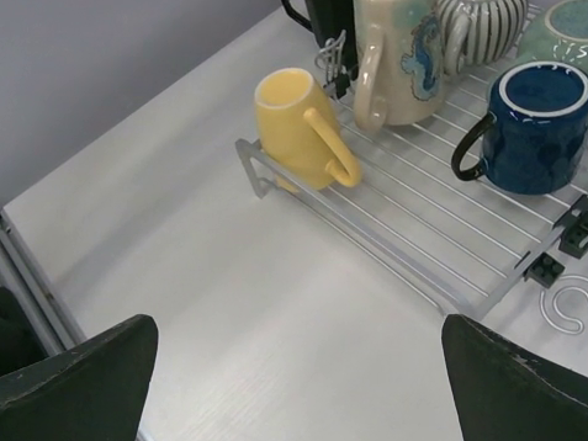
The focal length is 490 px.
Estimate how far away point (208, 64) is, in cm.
74.4
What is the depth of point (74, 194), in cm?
64.9
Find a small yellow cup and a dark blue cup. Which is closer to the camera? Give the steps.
Small yellow cup: pixel (295, 117), depth: about 42.8 cm
Dark blue cup: pixel (534, 125), depth: about 38.3 cm
Depths: 38.3 < 42.8
Closer: dark blue cup
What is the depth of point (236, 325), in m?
0.49
